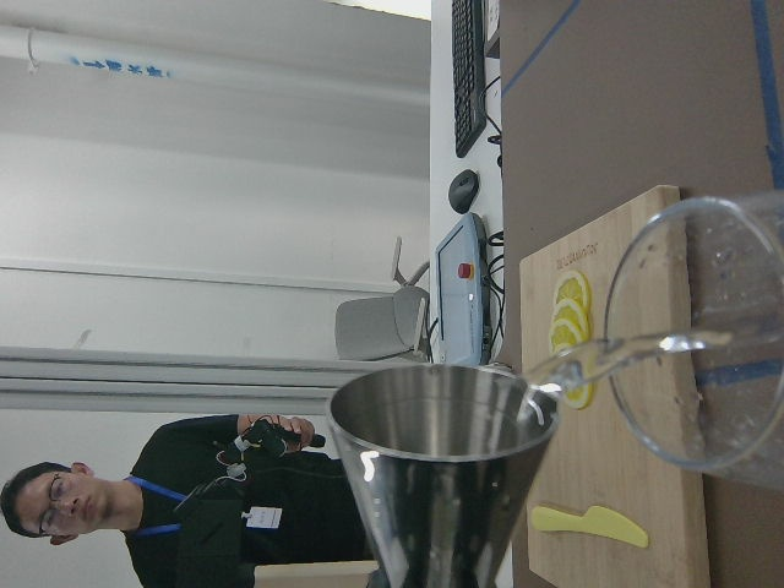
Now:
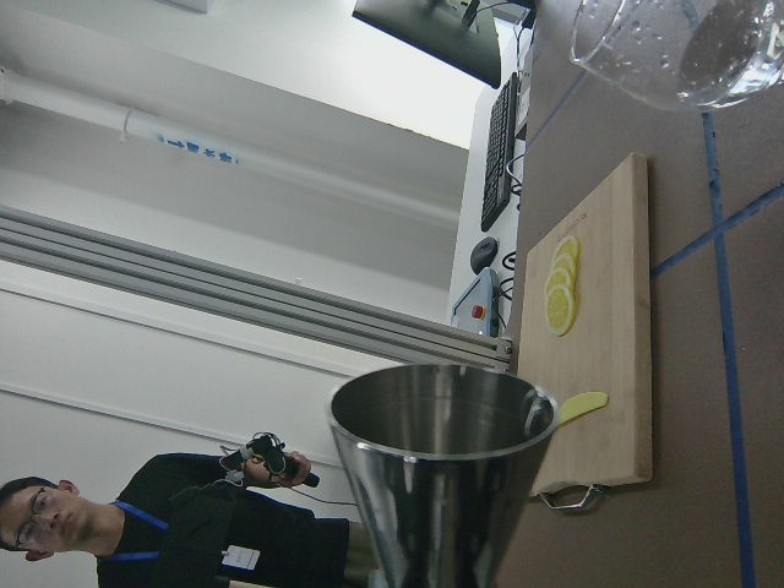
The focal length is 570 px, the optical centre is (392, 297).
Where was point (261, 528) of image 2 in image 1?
[275, 486]
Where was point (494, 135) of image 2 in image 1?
[458, 31]
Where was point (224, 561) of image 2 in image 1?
[249, 524]
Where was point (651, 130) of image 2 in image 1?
[684, 145]
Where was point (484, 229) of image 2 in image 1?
[460, 155]
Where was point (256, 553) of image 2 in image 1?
[278, 511]
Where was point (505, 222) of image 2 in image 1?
[483, 153]
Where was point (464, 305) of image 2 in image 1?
[448, 252]
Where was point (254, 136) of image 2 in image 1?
[180, 40]
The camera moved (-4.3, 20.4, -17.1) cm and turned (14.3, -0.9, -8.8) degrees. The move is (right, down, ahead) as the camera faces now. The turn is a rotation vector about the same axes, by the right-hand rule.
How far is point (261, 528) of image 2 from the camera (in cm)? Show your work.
Match in image 1: (275, 486)
Lens distortion: small
With the camera's turn undone = (275, 486) rotated by (-14.3, 0.9, 8.8) degrees = (228, 637)
Disparity in y = 637 - 528 = 109 px
Pixels from centre = 637 - 297 = 340 px
Depth = (focal length * move down - pixels from centre * move ahead) / disparity = (570 * 20.4 - 340 * (-17.1)) / 109 = (11628 - (-5814)) / 109 = 17442 / 109 = 160.0 cm
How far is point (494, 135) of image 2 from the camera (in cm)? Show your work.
Match in image 1: (458, 31)
Lens distortion: small
With the camera's turn undone = (458, 31) rotated by (-14.3, 0.9, 8.8) degrees = (488, 201)
Disparity in y = 201 - 135 = 66 px
Pixels from centre = 201 - 297 = -96 px
Depth = (focal length * move down - pixels from centre * move ahead) / disparity = (570 * 20.4 - (-96) * (-17.1)) / 66 = (11628 - 1641.6) / 66 = 9986.4 / 66 = 151.3 cm
